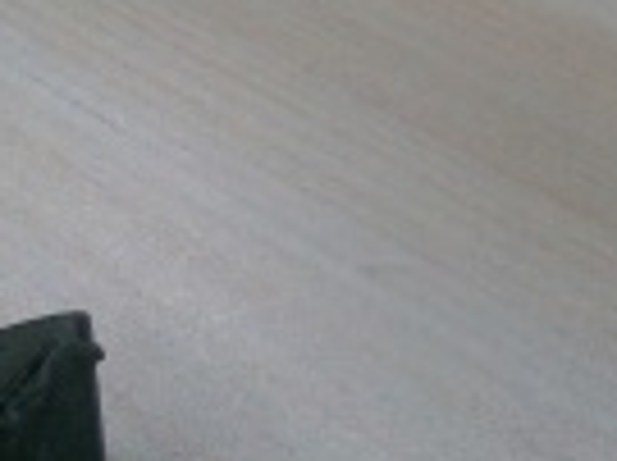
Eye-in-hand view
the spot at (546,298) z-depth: 0.114 meters
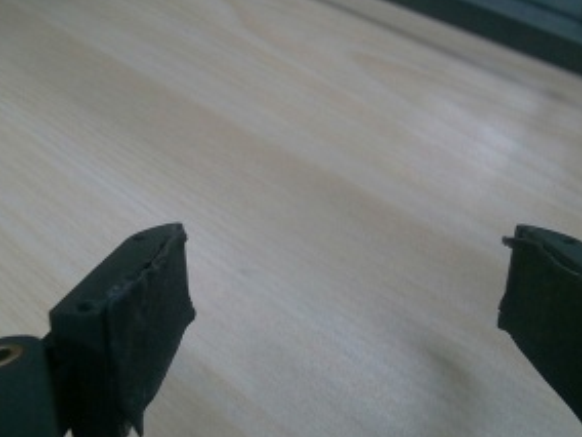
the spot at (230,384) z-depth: 0.119 meters
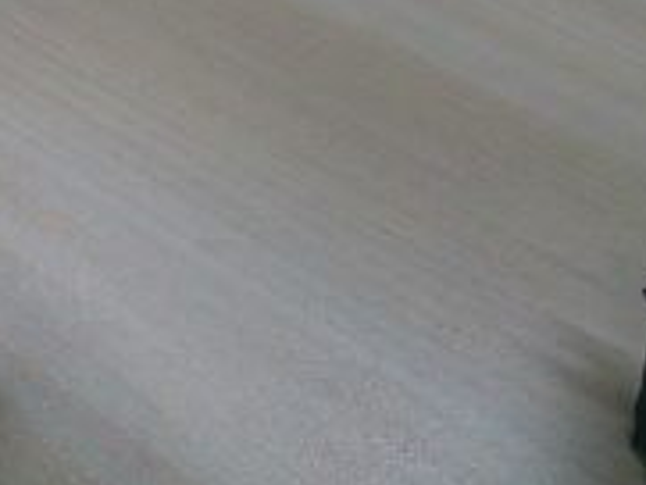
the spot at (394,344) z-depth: 0.109 meters
